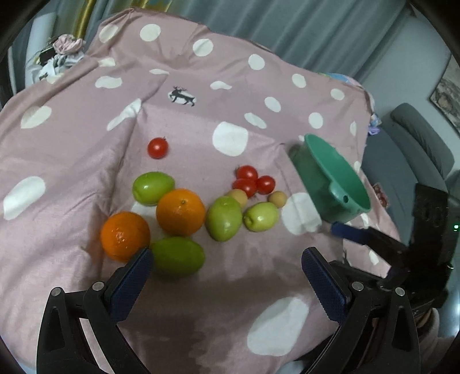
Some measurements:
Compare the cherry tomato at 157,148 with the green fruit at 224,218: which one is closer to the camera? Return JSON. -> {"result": "green fruit"}
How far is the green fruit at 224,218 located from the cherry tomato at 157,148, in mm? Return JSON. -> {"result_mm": 124}
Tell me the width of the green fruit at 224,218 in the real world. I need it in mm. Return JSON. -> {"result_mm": 36}
